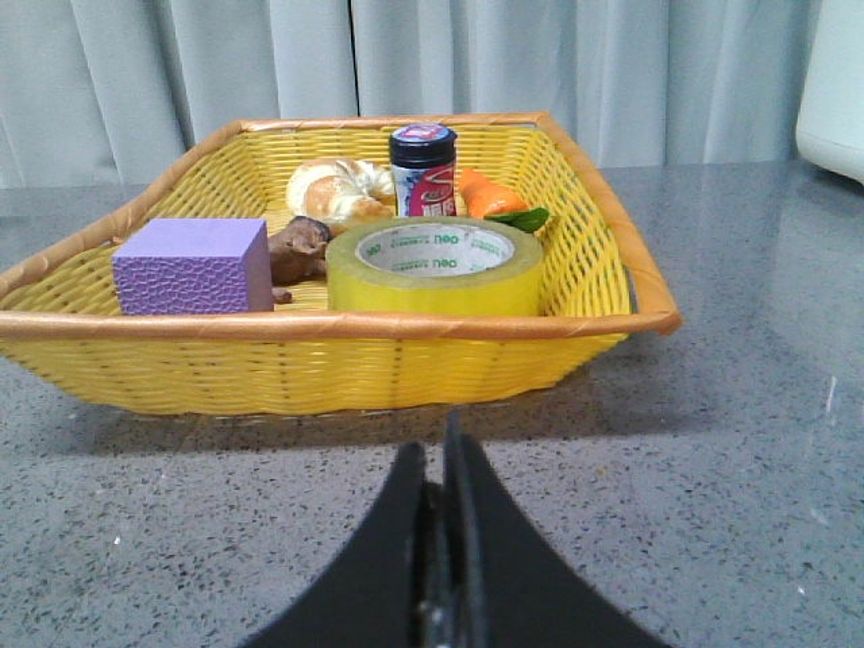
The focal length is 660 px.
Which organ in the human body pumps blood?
The heart
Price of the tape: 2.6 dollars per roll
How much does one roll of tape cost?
2.6 dollars
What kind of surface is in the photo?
A grey speckled surface
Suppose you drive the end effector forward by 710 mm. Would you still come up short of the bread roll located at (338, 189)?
No
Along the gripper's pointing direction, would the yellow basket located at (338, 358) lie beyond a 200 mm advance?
No
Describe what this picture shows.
A basket holding a roll of tape, a block, a dark-lidded container, a bread-like item and a few other things sits in front of a pale curtain, with a dark gripper at the bottom of the view.
